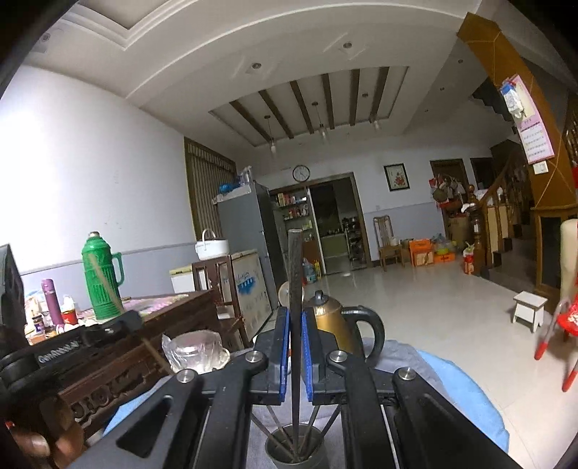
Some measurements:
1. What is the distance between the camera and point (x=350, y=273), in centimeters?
423.5 cm
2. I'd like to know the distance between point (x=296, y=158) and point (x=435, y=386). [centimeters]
477.4 cm
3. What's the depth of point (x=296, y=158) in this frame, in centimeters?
448.5 cm
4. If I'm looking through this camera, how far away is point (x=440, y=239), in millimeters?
3771 mm
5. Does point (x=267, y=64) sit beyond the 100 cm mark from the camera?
yes
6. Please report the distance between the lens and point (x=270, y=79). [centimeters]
185.7 cm
